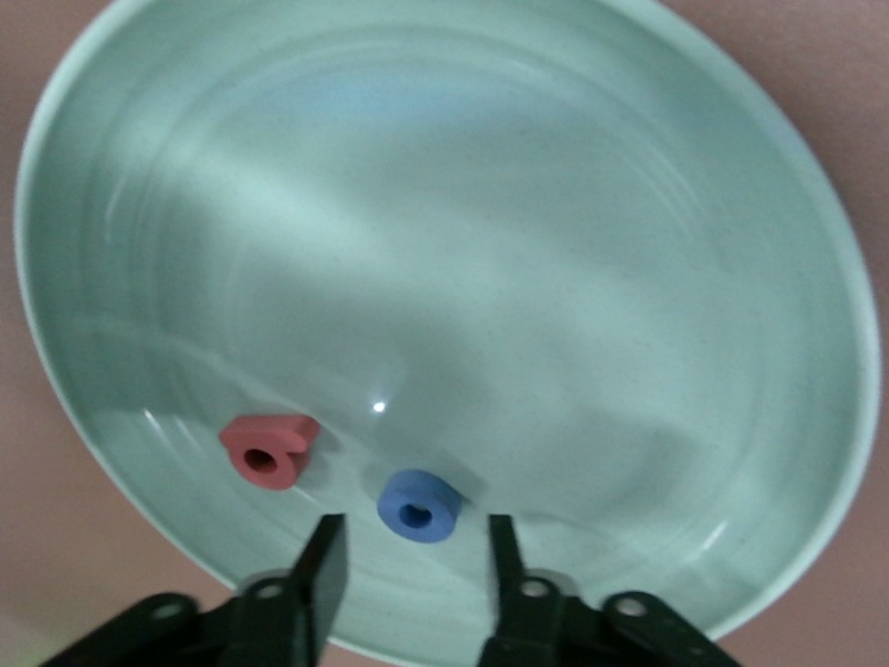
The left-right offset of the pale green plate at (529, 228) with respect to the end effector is 2.8 cm right.
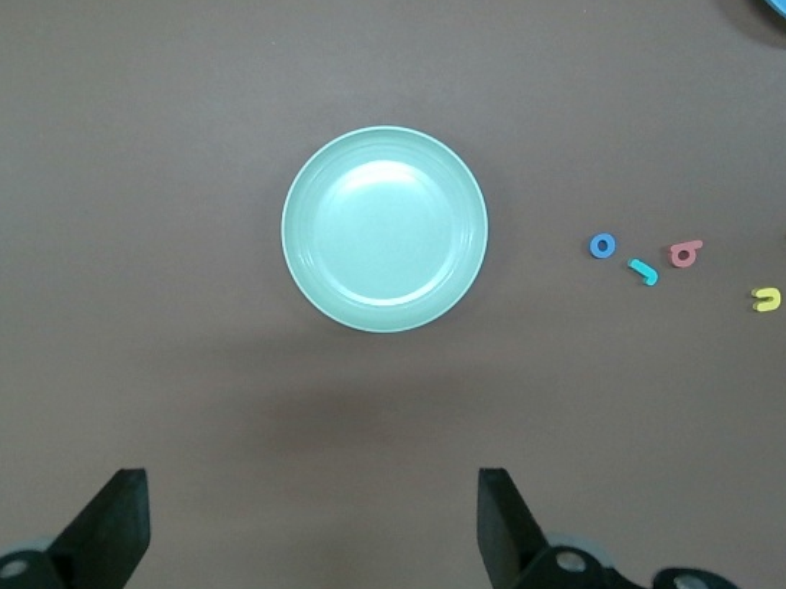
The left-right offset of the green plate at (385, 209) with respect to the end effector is 4.4 cm right.
